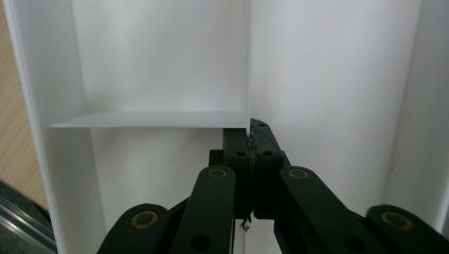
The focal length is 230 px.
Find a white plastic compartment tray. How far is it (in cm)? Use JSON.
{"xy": [129, 65], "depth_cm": 15.6}
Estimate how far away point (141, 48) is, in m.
0.15
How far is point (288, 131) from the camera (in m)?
0.16
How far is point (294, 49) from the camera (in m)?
0.15
